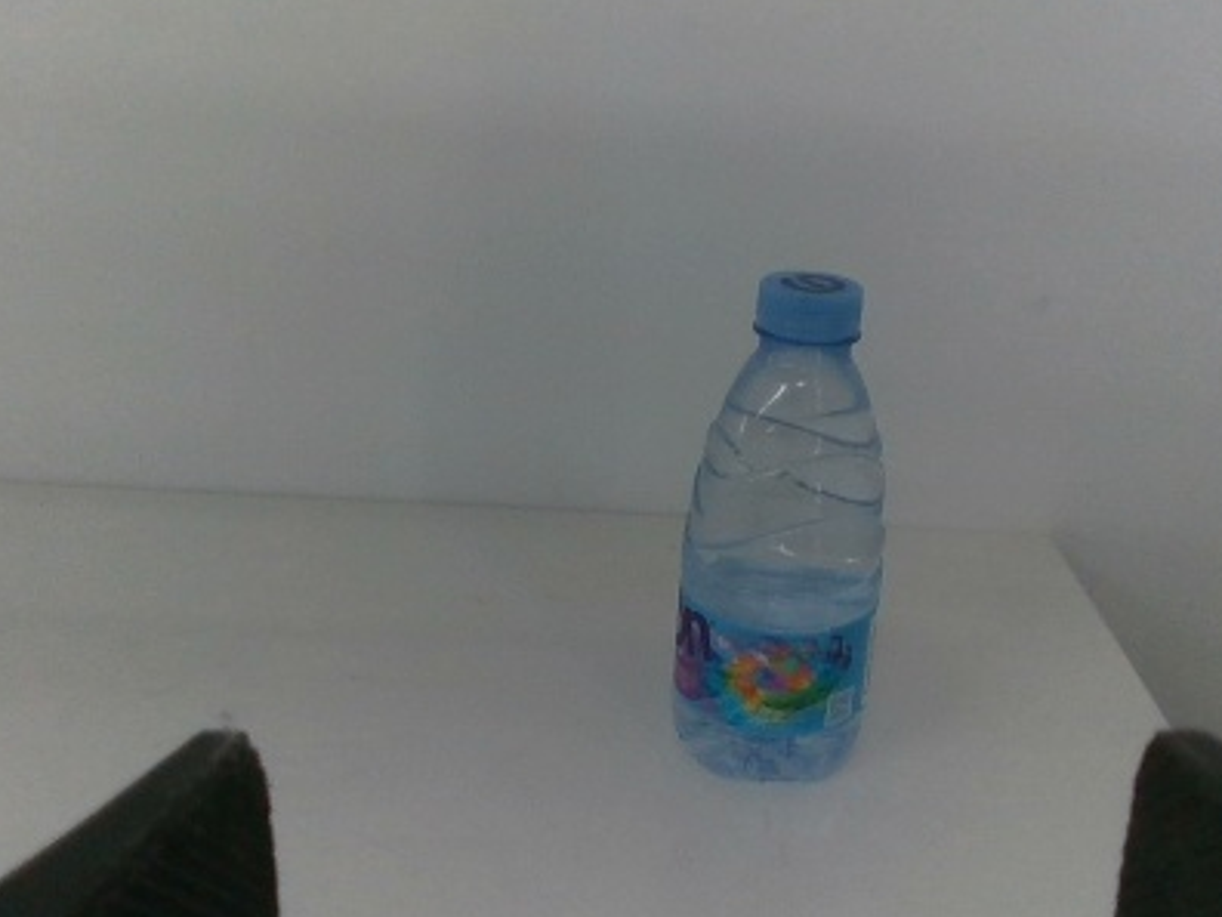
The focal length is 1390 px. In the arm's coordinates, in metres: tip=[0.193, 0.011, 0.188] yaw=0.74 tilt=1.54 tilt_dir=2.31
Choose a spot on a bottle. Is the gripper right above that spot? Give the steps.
Bottle: at (782, 544)
Where the gripper would land: below the image
Gap right in the image ~ 0.050 m
Gap up in the image ~ 0.297 m
Image right, in the arm's axes = (cos(yaw), sin(yaw)) = (cos(0.74), sin(0.74)) = (0.738, 0.674)
Image up, in the arm's axes = (-sin(yaw), cos(yaw)) = (-0.674, 0.738)
Move = gap right * image right + gap up * image up = 0.050 * (0.738, 0.674) + 0.297 * (-0.674, 0.738) = (-0.163, 0.253) m
Goal = tip + move = (0.193, 0.011) + (-0.163, 0.253) = (0.030, 0.264) m
Length of the move = sqrt((-0.163)**2 + 0.253**2) = 0.301 m
Lined up (within 0.02 m)? 0.301 >= 0.02, so no
